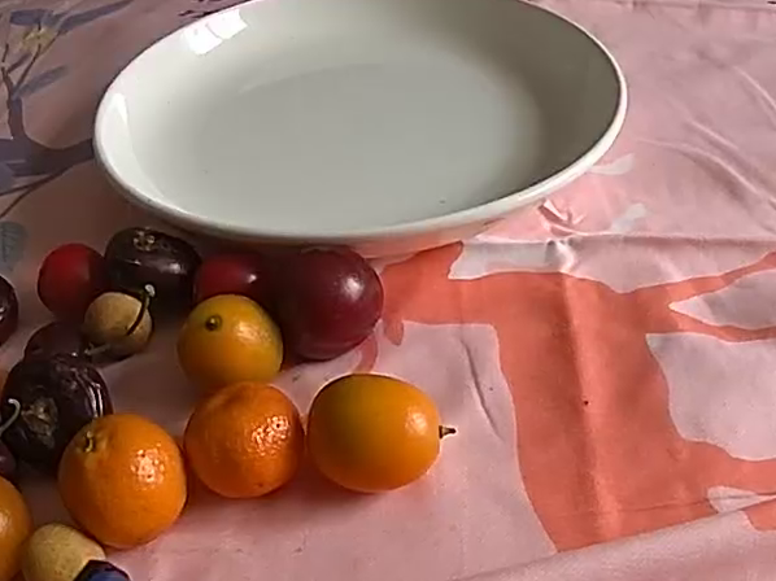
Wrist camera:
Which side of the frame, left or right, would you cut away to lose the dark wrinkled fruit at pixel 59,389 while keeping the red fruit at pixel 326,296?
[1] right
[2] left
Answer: 2
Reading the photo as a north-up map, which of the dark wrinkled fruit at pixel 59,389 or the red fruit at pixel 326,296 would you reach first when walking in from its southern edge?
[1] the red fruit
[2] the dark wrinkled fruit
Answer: 2
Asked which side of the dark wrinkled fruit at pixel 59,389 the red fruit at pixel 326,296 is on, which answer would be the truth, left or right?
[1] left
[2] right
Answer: 2
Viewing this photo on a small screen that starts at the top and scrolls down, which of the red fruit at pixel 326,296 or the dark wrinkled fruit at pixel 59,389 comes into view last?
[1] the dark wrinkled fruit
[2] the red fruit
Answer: 1
